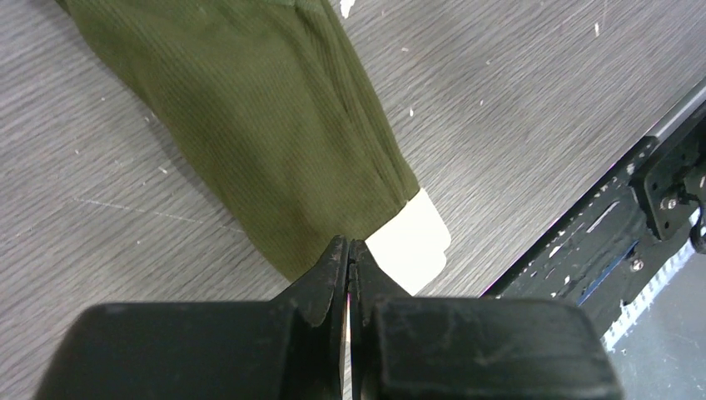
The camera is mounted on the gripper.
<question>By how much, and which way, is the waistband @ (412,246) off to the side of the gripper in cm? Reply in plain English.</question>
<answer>3.3 cm right, approximately.</answer>
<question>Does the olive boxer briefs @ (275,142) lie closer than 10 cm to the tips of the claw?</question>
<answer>Yes</answer>
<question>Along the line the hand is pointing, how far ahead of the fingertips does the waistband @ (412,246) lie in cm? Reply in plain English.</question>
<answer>Looks like 2.0 cm.</answer>
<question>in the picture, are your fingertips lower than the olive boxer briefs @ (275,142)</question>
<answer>Yes.</answer>
